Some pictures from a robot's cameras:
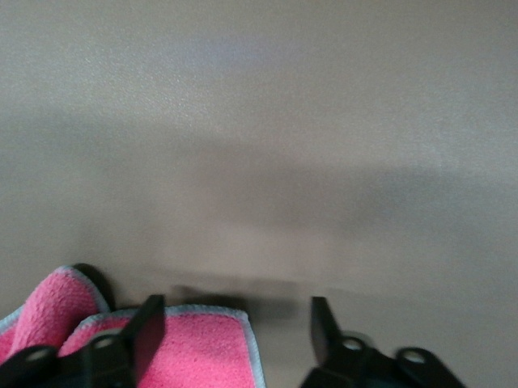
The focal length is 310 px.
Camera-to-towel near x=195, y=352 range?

It's roughly 167 millimetres from the lens.

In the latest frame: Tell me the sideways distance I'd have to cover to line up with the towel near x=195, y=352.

About 25 millimetres to the left.

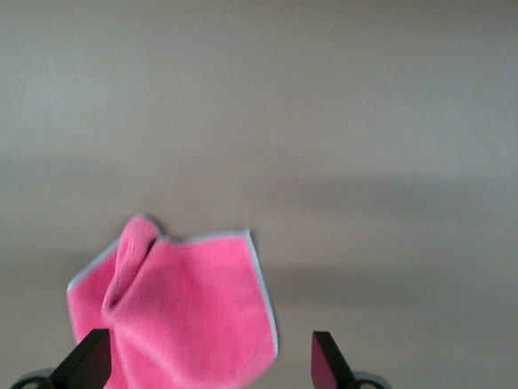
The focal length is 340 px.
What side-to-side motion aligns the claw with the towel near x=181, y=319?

Estimate: 32 millimetres to the left.

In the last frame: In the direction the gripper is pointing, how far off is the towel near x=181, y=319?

Looks like 107 millimetres.

